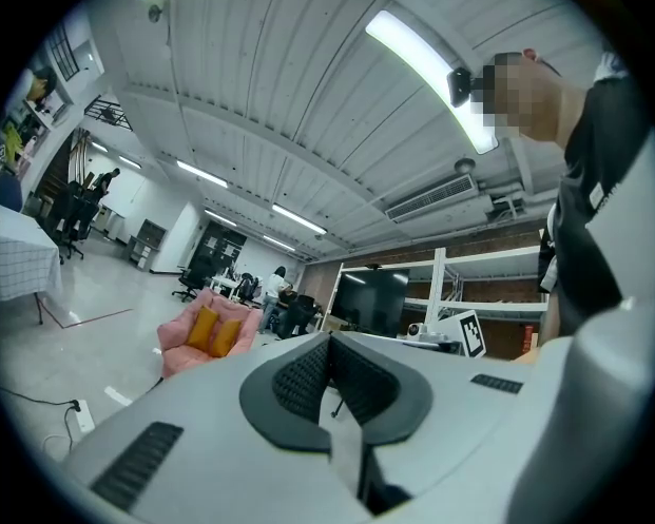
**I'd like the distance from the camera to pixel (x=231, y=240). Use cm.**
491.4

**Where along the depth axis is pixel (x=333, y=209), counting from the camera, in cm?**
321.5

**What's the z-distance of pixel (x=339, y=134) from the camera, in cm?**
156.7

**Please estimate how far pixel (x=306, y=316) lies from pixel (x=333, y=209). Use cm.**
217.3

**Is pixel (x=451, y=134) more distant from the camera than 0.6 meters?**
yes

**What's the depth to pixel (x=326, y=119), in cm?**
142.0

